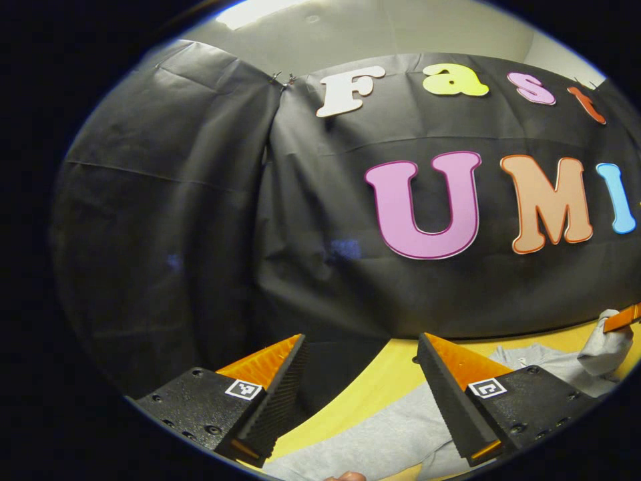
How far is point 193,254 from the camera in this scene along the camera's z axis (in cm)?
45.1

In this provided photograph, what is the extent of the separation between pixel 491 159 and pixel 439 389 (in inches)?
25.06

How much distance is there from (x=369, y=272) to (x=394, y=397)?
1.292 ft

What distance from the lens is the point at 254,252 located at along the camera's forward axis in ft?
2.187

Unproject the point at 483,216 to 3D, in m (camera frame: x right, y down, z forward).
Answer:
(0.412, -0.073, 0.427)

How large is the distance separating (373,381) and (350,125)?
85.8 cm

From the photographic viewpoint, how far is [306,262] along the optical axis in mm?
655

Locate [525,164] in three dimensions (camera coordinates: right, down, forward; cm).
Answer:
(55.3, -25.4, 34.9)

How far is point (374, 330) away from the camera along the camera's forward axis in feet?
2.030

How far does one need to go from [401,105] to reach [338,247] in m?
0.586

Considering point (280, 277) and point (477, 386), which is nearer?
point (477, 386)

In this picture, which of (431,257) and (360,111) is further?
(360,111)

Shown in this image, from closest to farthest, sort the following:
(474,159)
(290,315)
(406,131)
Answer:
(474,159) < (406,131) < (290,315)

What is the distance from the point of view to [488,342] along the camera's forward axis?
0.415 metres

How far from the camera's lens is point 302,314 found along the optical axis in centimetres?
65.1

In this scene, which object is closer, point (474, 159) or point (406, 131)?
point (474, 159)

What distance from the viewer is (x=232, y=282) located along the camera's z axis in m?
0.560

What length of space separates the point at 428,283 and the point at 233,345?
59.7cm

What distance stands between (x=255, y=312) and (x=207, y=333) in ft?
0.702

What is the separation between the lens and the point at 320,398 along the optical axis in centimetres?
54.9

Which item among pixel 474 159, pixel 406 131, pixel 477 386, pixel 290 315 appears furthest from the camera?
pixel 290 315

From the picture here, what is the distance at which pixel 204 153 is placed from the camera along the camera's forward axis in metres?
0.464

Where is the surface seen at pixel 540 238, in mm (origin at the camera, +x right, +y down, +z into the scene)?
(573, -8, 338)
